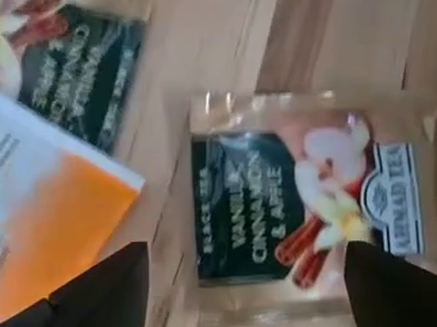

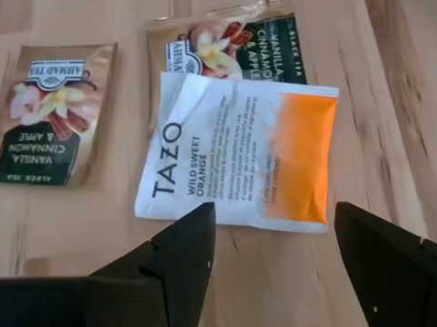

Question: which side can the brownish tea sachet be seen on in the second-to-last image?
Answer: Right.

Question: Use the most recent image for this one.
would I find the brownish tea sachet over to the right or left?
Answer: Left.

